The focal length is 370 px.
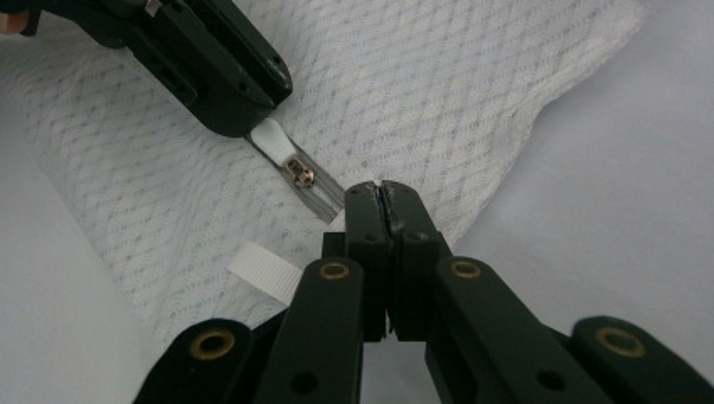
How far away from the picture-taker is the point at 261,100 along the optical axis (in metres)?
0.117

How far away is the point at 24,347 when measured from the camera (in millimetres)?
126

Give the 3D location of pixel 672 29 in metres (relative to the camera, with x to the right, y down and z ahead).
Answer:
(0.107, -0.059, 0.123)

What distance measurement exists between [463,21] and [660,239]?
9.8 centimetres

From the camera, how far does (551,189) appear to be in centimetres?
11.1

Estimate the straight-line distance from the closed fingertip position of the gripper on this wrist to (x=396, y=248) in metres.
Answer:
0.034

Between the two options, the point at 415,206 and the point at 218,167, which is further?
the point at 218,167

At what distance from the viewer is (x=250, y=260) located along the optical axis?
9.3 centimetres

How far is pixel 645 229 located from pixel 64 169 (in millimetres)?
207

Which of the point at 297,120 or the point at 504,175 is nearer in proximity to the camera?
the point at 504,175

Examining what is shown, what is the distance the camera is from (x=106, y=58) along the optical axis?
16.2cm

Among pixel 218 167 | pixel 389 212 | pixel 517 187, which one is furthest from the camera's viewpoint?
pixel 218 167

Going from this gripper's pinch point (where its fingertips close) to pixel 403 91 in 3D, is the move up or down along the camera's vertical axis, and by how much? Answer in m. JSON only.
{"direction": "up", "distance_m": 0.048}

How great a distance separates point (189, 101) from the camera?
115 millimetres

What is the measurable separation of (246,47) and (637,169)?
128mm

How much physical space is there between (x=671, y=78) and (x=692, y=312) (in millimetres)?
74

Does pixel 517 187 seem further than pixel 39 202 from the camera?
No

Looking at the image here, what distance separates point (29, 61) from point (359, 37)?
15.8 centimetres

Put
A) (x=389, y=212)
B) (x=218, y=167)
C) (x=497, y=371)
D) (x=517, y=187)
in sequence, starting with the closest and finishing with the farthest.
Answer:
(x=497, y=371)
(x=389, y=212)
(x=517, y=187)
(x=218, y=167)

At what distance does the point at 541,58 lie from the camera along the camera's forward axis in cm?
12.8

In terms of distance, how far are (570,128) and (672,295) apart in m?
0.055

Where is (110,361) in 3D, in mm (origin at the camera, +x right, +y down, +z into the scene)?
(-80, 51, 118)

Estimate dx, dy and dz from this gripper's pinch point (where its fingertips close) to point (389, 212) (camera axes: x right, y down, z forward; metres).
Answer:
(-0.001, -0.006, -0.024)

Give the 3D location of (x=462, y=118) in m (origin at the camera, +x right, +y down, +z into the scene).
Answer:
(0.036, -0.029, 0.124)

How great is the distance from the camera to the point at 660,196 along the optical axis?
0.105 m

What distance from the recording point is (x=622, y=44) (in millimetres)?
122

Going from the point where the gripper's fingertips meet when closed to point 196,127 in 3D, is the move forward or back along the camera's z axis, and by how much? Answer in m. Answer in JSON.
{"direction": "forward", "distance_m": 0.034}
